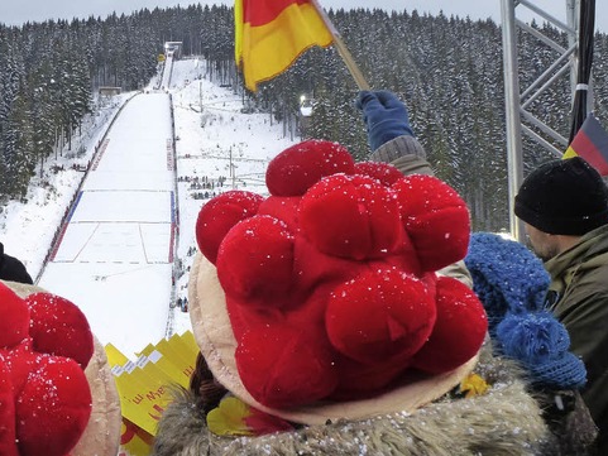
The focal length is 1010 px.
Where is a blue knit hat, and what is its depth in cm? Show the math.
Position in the image: (522, 311)
Edge pixels: (479, 233), (564, 388)
Size in the image = √((564 - 479)² + (388 - 233)²) = 177 px
True size ≈ 27.8 cm
Distance from the camera = focal length · true size / size in the image = 1010 · 27.8 / 177 = 158.6 cm
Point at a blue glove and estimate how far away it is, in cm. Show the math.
Position in the image: (383, 116)
Edge pixels: (368, 91), (395, 138)
Size in the image = √((395 - 368)² + (138 - 91)²) = 54 px
True size ≈ 11.0 cm
Distance from the camera = focal length · true size / size in the image = 1010 · 11.0 / 54 = 205.7 cm
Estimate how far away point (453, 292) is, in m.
1.34
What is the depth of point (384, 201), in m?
1.28
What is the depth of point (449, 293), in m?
1.34
